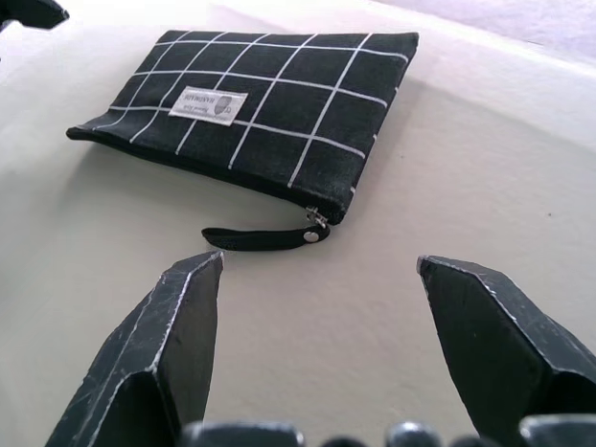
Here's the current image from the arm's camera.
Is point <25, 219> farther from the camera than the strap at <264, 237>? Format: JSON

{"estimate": true}

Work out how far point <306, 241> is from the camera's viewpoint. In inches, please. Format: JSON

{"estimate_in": 7.4}

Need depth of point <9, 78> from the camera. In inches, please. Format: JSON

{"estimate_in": 15.0}

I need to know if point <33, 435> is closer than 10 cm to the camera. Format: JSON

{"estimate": false}

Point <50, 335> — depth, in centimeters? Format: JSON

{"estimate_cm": 20.9}

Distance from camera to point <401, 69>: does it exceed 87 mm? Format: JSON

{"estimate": true}

